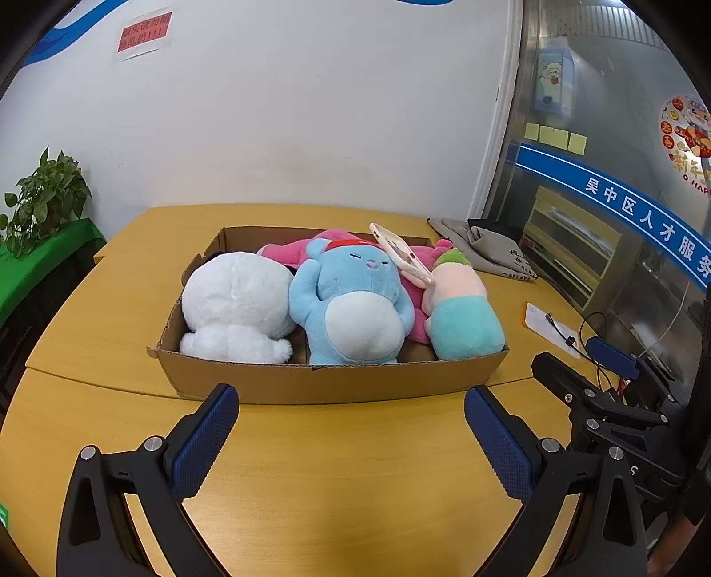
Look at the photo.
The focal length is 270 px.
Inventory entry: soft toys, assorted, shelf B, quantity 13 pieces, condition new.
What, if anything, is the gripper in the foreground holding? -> The gripper in the foreground is not holding anything.
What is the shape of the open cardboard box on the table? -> The cardboard box is rectangular.
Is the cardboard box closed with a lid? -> No, it is open.
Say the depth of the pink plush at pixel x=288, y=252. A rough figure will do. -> 483 mm.
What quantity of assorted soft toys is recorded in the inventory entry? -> The recorded quantity is 13 pieces.
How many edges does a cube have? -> A cube has twelve edges.
